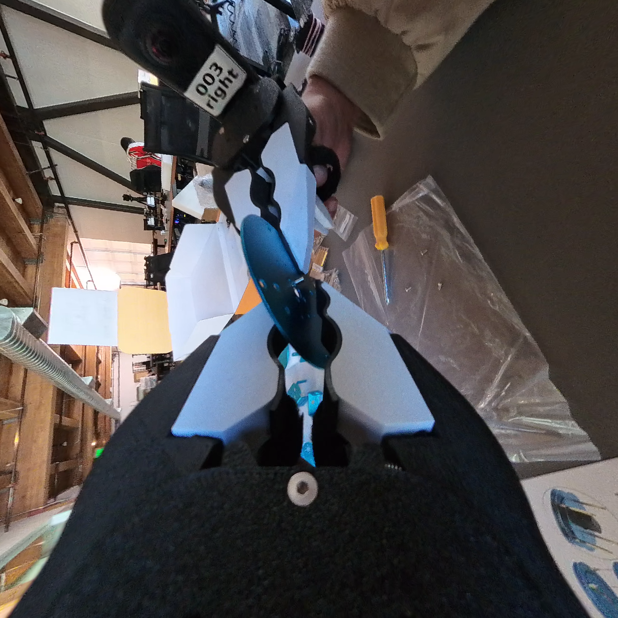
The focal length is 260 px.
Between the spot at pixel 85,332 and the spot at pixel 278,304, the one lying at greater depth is the spot at pixel 85,332.
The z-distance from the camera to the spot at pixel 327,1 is two hundred nineteen millimetres.
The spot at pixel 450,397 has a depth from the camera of seventy-two millimetres.
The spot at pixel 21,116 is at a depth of four thousand nine hundred forty-eight millimetres.
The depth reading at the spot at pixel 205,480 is fifty-one millimetres.
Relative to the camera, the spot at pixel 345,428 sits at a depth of seventy-two millimetres.
